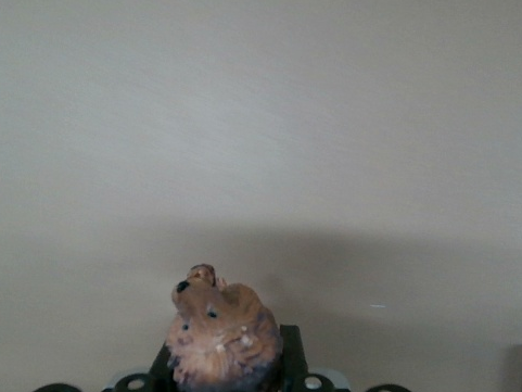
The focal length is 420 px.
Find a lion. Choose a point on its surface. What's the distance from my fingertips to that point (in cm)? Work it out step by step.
Where the fingertips would meet: pixel (234, 350), depth ~ 16.4 cm
Lion: pixel (223, 344), depth ~ 10.8 cm
Ahead = object depth - fingertip depth = 10.8 - 16.4 = -5.6 cm
Right of the fingertips ~ 0.1 cm
Down from the fingertips ~ -2.3 cm
Distance = sqrt(ahead**2 + right**2 + down**2) = sqrt((-5.6)**2 + 0.1**2 + (-2.3)**2) = 6.1 cm
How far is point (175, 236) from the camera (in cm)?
25.1
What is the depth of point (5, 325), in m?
0.253
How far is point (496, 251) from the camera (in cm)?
25.0
